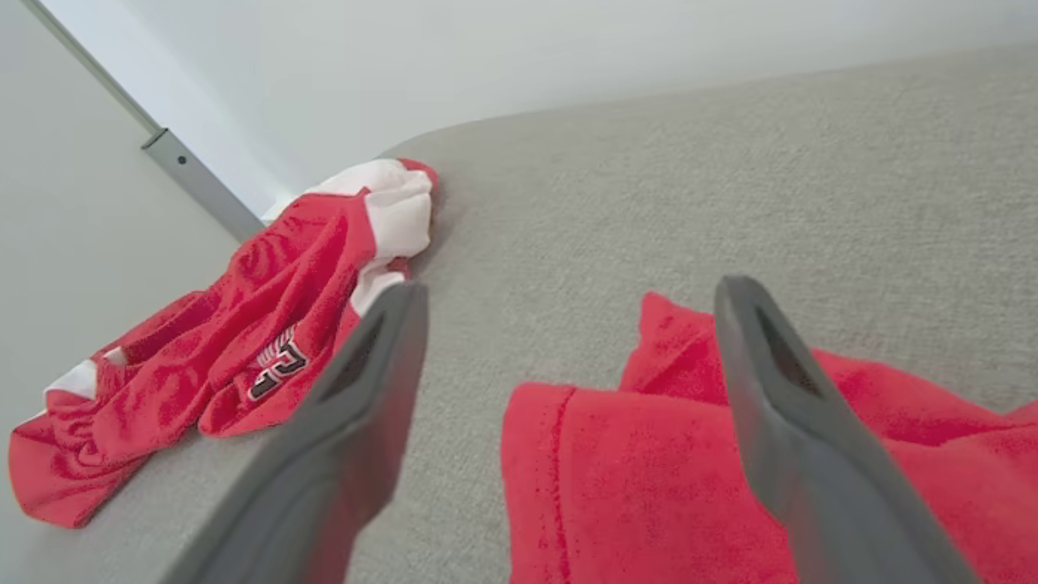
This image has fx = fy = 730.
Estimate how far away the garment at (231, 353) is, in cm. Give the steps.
Actual span ≈ 29.1 cm
Edge pixels: (24, 511), (431, 202)
Span in pixels = √((431 − 24)² + (511 − 202)²) = 511 px
Distance from the camera = focal length × actual span / span in pixels = 730 × 29.1 / 511 = 41.6 cm
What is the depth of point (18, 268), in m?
0.90
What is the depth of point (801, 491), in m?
0.08
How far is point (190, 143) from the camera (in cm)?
106.0
